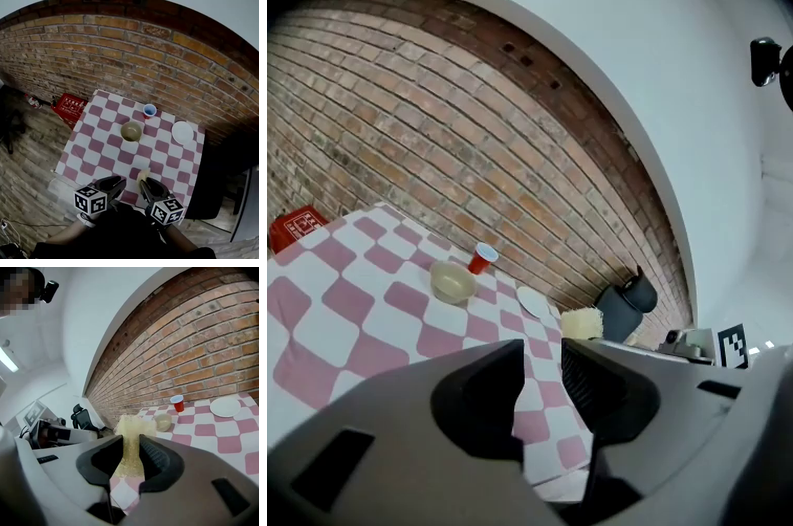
> Depth-wise, pixel x=445, y=337 or pixel x=613, y=171: which comes first?
pixel x=445, y=337
> Pixel x=452, y=315 is it farther from camera than pixel x=570, y=207? Write 1 for yes and 0 for no.
0
> Can you tell me which is farther away, pixel x=590, y=134 or pixel x=658, y=228?
pixel x=658, y=228
> Is pixel x=524, y=296 nearer than 0.42 meters to the camera or not? Write 1 for yes and 0 for no.
0
